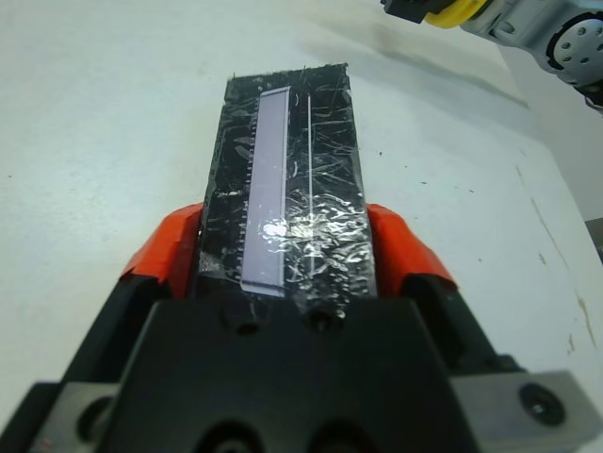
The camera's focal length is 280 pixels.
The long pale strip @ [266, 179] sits 11.3 cm from the camera.
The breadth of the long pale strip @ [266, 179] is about 1.4 cm.
